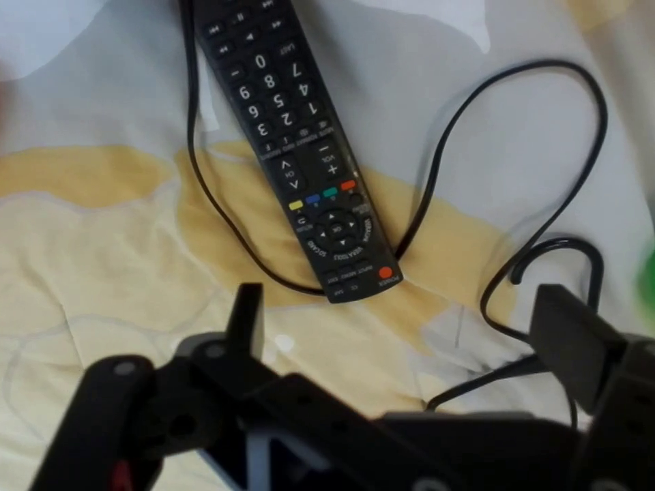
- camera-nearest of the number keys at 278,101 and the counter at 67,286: The number keys
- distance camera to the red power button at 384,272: 30.8 cm
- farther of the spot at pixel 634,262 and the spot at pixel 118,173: The spot at pixel 634,262
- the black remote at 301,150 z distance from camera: 27.1 cm
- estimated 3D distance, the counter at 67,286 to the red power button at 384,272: 20.0 cm
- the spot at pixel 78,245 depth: 29.7 cm
